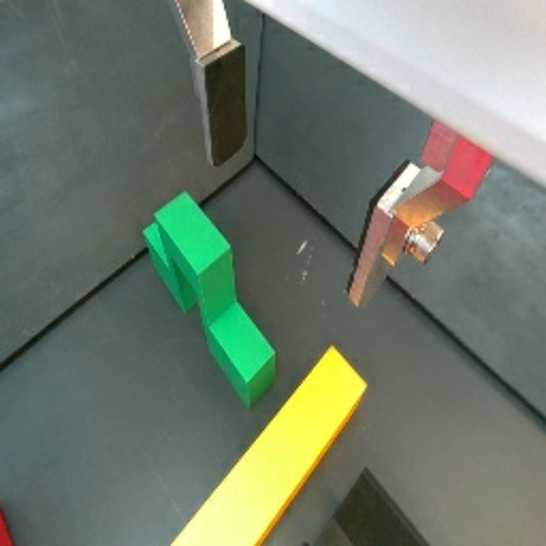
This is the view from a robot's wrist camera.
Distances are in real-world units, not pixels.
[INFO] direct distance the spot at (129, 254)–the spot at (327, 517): 27.1 centimetres
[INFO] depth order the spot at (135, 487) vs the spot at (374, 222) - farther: The spot at (135, 487)
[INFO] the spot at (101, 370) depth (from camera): 31.0 centimetres
